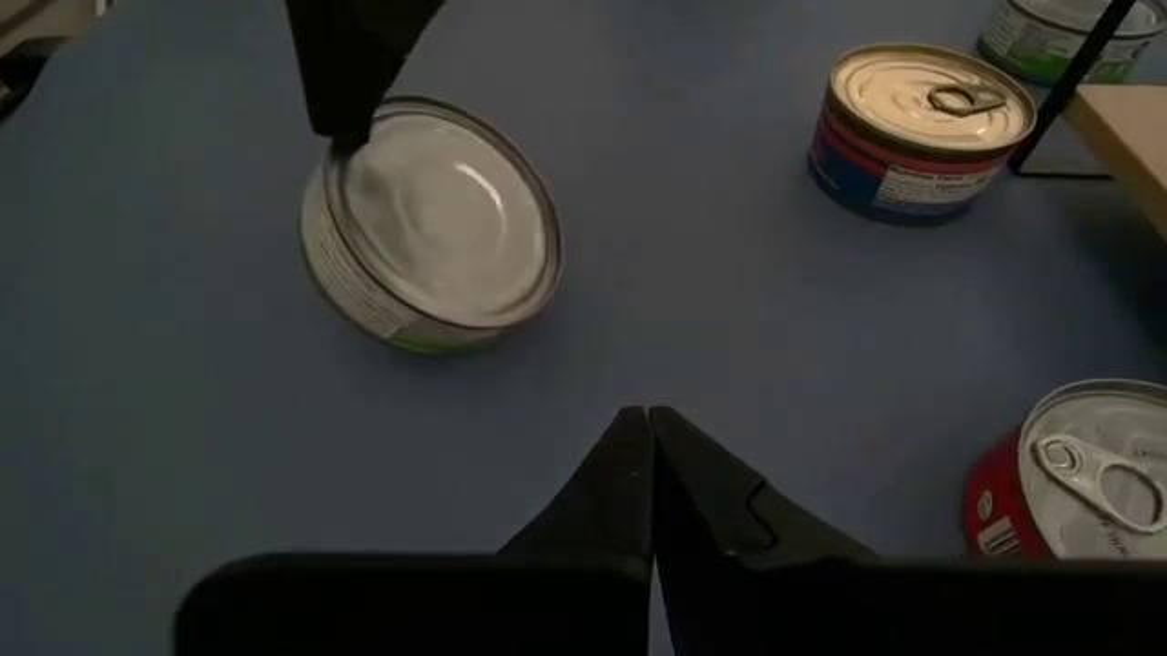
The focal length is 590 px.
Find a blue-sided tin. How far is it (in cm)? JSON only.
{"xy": [925, 119], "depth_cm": 25.1}
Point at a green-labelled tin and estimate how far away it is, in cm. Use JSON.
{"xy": [427, 221], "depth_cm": 20.5}
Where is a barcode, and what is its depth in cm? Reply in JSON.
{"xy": [998, 540], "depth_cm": 16.5}
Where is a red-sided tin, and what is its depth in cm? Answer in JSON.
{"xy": [1063, 492], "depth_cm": 16.0}
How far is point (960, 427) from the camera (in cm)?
20.6
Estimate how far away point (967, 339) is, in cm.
22.9
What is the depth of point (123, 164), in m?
0.29
